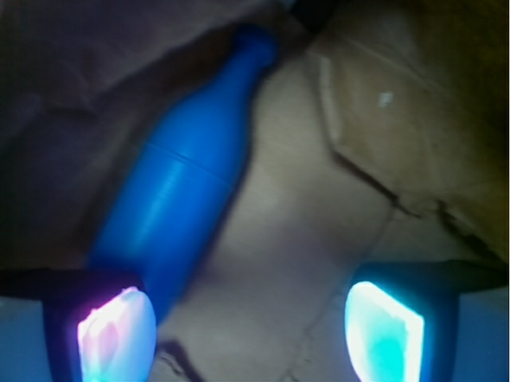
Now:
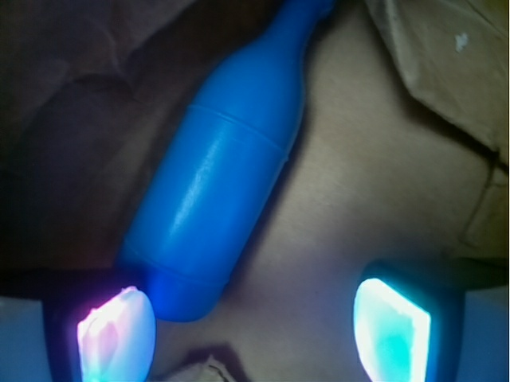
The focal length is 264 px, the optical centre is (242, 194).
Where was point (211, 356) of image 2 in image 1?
[163, 350]
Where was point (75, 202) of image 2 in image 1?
[40, 217]
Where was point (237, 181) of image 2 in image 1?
[191, 208]
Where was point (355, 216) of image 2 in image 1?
[286, 236]
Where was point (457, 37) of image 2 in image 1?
[383, 94]
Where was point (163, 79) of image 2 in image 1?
[129, 109]
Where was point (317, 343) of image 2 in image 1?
[250, 337]
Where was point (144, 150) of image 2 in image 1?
[107, 170]
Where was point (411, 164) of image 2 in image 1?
[333, 197]
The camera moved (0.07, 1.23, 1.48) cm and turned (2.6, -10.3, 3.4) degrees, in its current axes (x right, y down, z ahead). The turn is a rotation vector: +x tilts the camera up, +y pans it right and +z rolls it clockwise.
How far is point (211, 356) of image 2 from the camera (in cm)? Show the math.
Match in image 1: (163, 350)
Lens distortion: too large to triangulate
Depth ≈ 8.6 cm
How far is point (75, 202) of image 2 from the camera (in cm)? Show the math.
Match in image 1: (40, 217)
Lens distortion: too large to triangulate
Depth ≈ 7.7 cm
